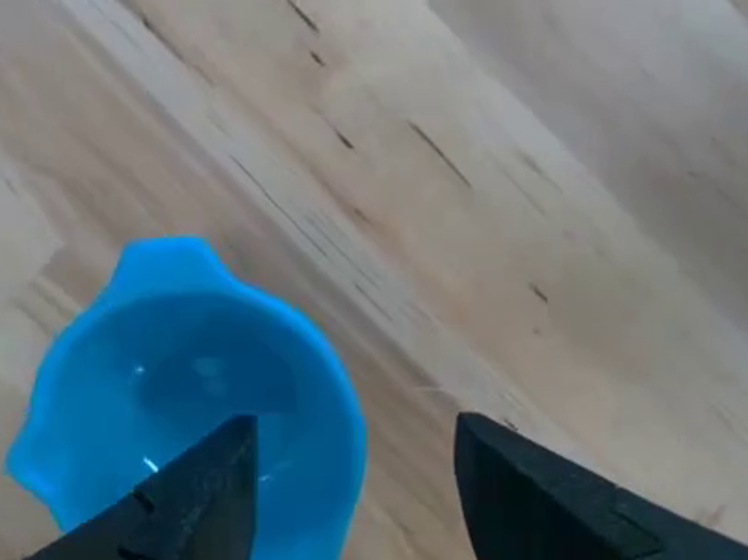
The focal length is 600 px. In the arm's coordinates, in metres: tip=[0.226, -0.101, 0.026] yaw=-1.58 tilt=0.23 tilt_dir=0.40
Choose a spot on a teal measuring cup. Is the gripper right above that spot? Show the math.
Teal measuring cup: at (188, 410)
Where the gripper would land: (364, 428)
Offset right in the picture ≈ -0.042 m
Offset up in the picture ≈ -0.005 m (as if seen from straight overhead; perspective puts the point's pixel above the landing spot)
Picture right, in the arm's axes = (cos(yaw), sin(yaw)) = (cos(-1.58), sin(-1.58)) = (-0.009, -1.000)
Picture up, in the arm's axes = (-sin(yaw), cos(yaw)) = (1.000, -0.009)
Move = offset right × picture right + offset up × picture up = -0.042 × (-0.009, -1.000) + (-0.005) × (1.000, -0.009) = (-0.005, 0.042) m
Goal = tip + move = (0.226, -0.101) + (-0.005, 0.042) = (0.221, -0.059) m
Distance to move = √((-0.005)² + 0.042²) = 0.042 m
Lined up (within 0.02 m)? 0.042 ≥ 0.02, so no
